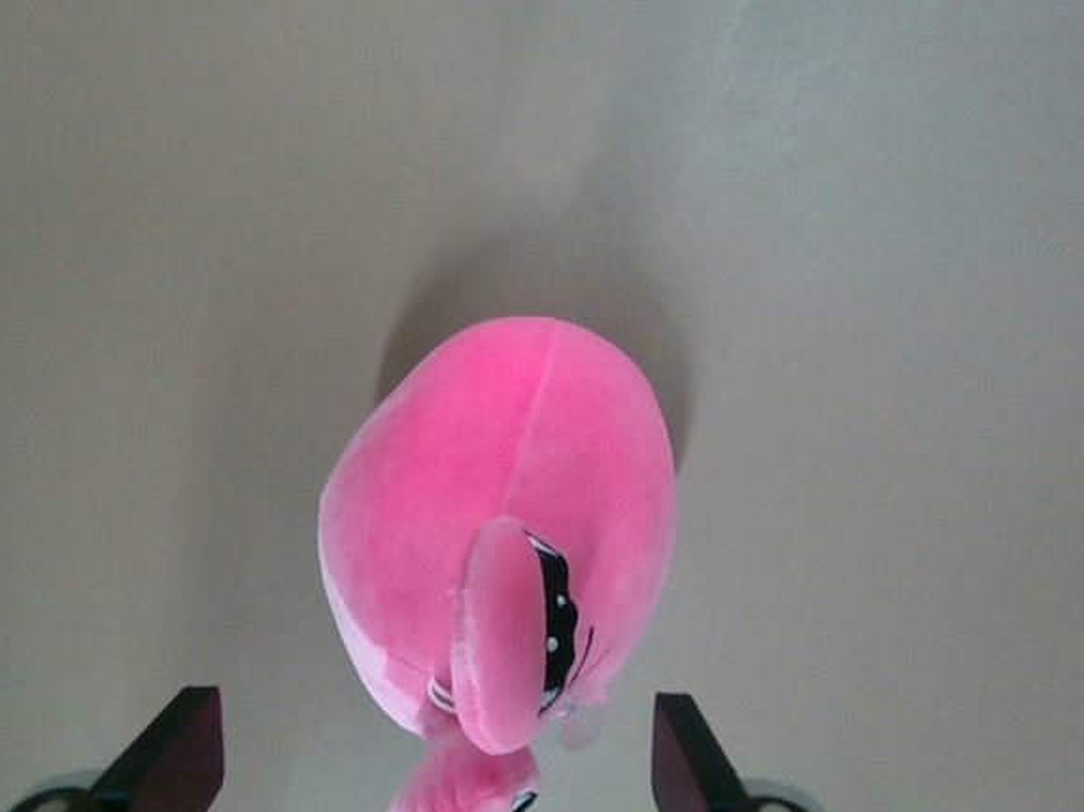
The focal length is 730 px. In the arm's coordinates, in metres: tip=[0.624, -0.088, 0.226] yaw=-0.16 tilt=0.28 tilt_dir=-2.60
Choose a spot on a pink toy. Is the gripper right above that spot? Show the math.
Pink toy: at (497, 510)
Going straight down, the gripper lands at: (465, 677)
Offset right in the image: about -0.003 m
Offset up in the image: about 0.025 m
Image right, in the arm's axes = (cos(yaw), sin(yaw)) = (cos(-0.16), sin(-0.16)) = (0.987, -0.159)
Image up, in the arm's axes = (-sin(yaw), cos(yaw)) = (0.159, 0.987)
Move = offset right * image right + offset up * image up = -0.003 * (0.987, -0.159) + 0.025 * (0.159, 0.987) = (0.001, 0.025) m
Target = tip + move = (0.624, -0.088) + (0.001, 0.025) = (0.625, -0.063) m
Length of the move = sqrt(0.001^2 + 0.025^2) = 0.025 m
Lined up (within 0.02 m)? 0.025 >= 0.02, so no
